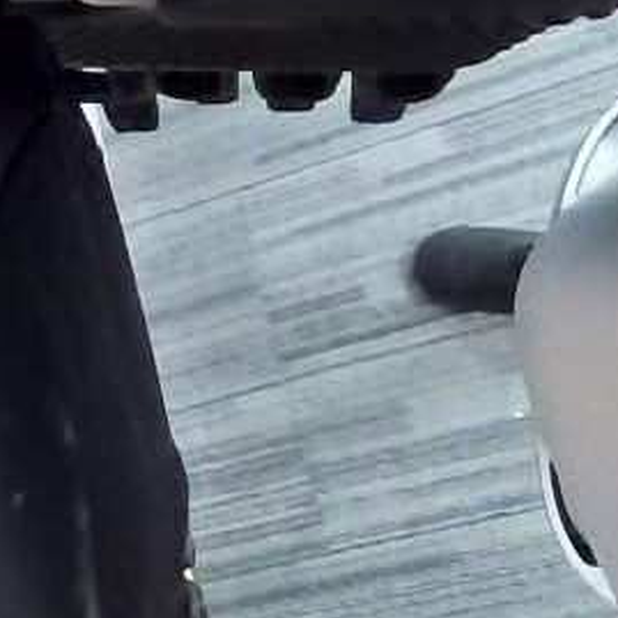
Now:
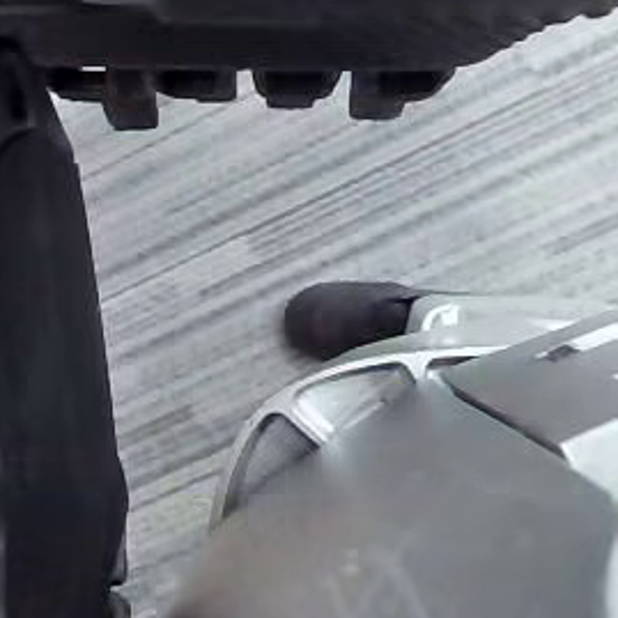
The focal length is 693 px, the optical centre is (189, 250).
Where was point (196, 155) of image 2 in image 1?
hidden
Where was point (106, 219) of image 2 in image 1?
hidden
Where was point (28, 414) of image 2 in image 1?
on the gripper
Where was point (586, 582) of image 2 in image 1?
out of view
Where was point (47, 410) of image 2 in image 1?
on the gripper
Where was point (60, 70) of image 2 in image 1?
on the gripper
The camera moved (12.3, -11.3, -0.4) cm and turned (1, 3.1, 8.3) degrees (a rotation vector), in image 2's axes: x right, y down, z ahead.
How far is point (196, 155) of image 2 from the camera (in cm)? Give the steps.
Match in image 1: hidden, so can't triangulate
Depth ≈ 61.2 cm
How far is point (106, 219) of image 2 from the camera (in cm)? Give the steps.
Match in image 1: hidden, so can't triangulate
Depth ≈ 62.8 cm
